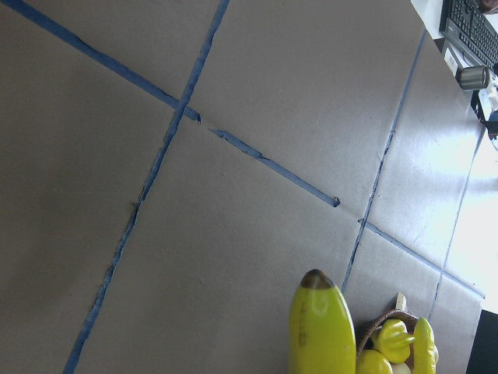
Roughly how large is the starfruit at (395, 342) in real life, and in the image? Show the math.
Real size ≈ 7.0 cm
Edges: (381, 328), (409, 356)
Size in the image = √((409 - 381)² + (356 - 328)²) = 40 px
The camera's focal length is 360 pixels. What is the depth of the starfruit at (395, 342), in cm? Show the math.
Depth = focal length × real size / size in the image = 360 × 7.0 / 40 = 63.0 cm
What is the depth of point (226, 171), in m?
0.42
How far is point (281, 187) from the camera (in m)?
0.48
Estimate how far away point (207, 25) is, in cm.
38.3
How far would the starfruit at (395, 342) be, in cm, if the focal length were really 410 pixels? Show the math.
Depth = focal length × real size / size in the image = 410 × 7.0 / 40 = 71.8 cm
